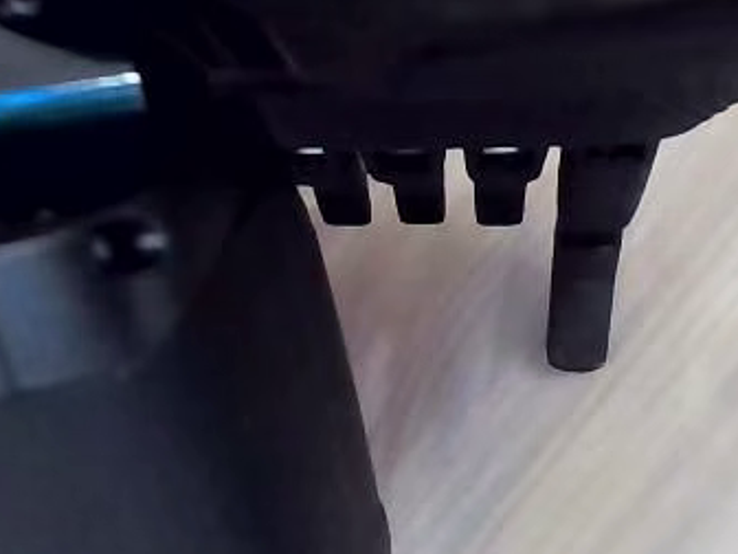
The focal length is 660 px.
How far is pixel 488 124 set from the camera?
6.7 centimetres

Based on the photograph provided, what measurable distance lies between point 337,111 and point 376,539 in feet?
0.18

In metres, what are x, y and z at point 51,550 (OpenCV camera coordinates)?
(-0.025, 0.022, 0.055)

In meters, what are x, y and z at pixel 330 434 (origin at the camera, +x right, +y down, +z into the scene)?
(-0.004, 0.017, 0.072)

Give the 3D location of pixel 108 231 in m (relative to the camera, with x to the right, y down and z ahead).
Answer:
(-0.018, -0.003, 0.049)

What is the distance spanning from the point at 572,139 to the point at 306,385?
0.126 feet

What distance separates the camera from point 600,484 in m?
0.15

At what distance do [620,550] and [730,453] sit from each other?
34mm

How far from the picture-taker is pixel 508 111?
0.211ft

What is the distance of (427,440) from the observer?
187mm

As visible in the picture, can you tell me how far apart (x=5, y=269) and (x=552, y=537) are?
14.5 centimetres

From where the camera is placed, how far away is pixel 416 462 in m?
0.19

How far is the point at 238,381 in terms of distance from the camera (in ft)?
0.19

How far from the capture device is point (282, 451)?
6.2 cm

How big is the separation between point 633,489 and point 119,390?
0.13 m

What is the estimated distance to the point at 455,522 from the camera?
174mm

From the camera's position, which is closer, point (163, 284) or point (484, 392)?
point (163, 284)

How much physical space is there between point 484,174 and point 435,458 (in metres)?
0.09

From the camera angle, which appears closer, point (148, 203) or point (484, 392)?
point (148, 203)

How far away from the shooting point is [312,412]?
69 mm
